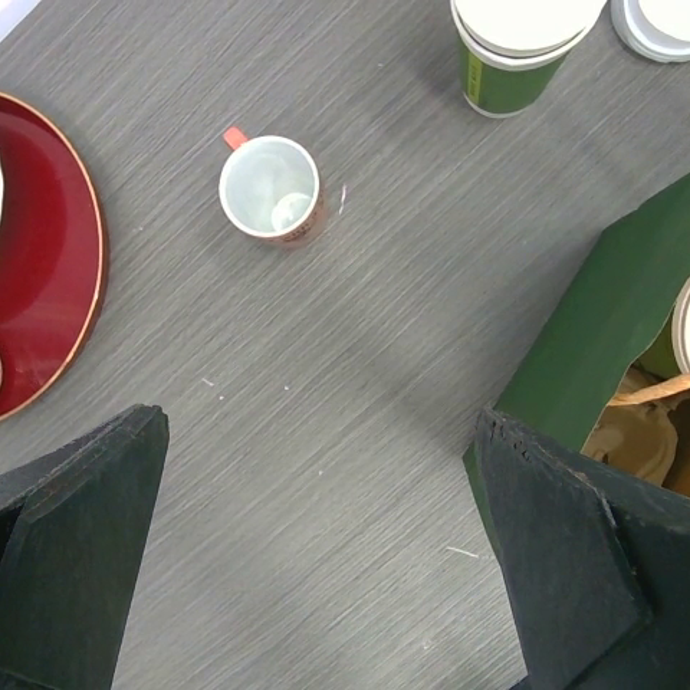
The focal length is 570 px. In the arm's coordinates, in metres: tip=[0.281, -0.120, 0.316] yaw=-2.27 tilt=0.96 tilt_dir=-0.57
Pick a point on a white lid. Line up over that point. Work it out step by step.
White lid: at (521, 28)
Where the gripper would land: (390, 396)
Error right in the image: about 0.083 m
Error up in the image: about 0.210 m
Image right, in the arm's axes = (cos(yaw), sin(yaw)) = (cos(-2.27), sin(-2.27)) = (-0.644, -0.765)
Image up, in the arm's axes = (-sin(yaw), cos(yaw)) = (0.765, -0.644)
Move = error right * image right + error up * image up = 0.083 * (-0.644, -0.765) + 0.210 * (0.765, -0.644) = (0.107, -0.199) m
Goal = tip + move = (0.281, -0.120) + (0.107, -0.199) = (0.388, -0.319) m
Length of the move = sqrt(0.107^2 + (-0.199)^2) = 0.226 m
Lined up before the move (within 0.02 m)? 0.226 >= 0.02, so no
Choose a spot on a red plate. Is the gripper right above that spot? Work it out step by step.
Red plate: at (35, 298)
Where the gripper would land: (390, 396)
Error right in the image: about -0.311 m
Error up in the image: about 0.086 m
Image right, in the arm's axes = (cos(yaw), sin(yaw)) = (cos(-2.27), sin(-2.27)) = (-0.644, -0.765)
Image up, in the arm's axes = (-sin(yaw), cos(yaw)) = (0.765, -0.644)
Move = error right * image right + error up * image up = -0.311 * (-0.644, -0.765) + 0.086 * (0.765, -0.644) = (0.266, 0.183) m
Goal = tip + move = (0.281, -0.120) + (0.266, 0.183) = (0.547, 0.063) m
Length of the move = sqrt(0.266^2 + 0.183^2) = 0.323 m
Lined up (within 0.02 m)? 0.323 >= 0.02, so no
